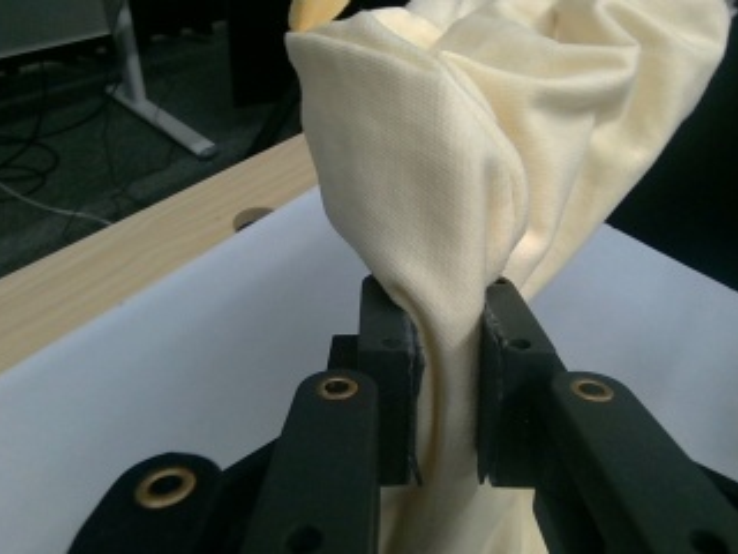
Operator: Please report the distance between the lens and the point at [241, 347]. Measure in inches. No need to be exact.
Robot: 14 in.
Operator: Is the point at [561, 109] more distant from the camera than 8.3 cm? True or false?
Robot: True.
